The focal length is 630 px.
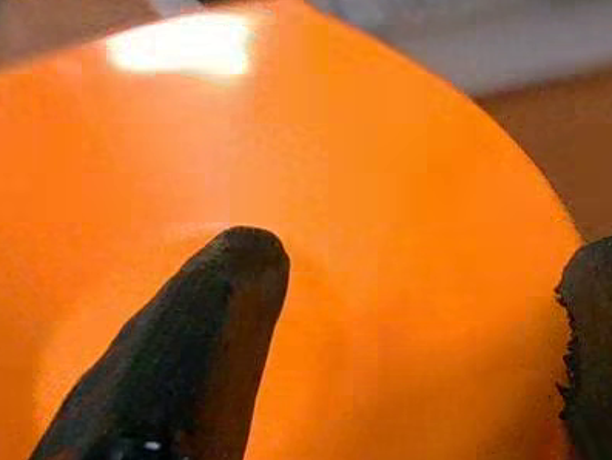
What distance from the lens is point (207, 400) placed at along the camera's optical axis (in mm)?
68

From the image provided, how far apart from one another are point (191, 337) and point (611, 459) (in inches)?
2.39

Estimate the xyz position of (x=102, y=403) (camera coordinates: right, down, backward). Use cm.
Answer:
(-2.0, 1.7, -6.5)

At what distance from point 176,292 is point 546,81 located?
24.2 centimetres

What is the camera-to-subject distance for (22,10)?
1.292 ft

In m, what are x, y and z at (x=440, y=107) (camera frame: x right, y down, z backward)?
(0.039, -0.036, -0.177)

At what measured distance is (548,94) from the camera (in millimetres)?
269

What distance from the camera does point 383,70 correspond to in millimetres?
190

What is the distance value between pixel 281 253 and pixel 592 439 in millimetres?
56

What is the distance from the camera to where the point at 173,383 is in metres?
0.066

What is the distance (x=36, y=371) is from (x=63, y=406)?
0.137 m

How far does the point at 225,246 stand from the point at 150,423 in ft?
0.120

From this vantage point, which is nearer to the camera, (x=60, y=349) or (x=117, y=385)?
(x=117, y=385)

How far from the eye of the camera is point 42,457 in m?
0.065

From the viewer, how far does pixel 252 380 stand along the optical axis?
9.1 centimetres

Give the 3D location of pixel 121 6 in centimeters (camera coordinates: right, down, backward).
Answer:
(-11.2, -13.6, -38.4)

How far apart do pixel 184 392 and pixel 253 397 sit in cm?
2.9

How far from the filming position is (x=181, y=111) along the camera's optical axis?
215mm

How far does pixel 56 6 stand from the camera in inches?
15.41
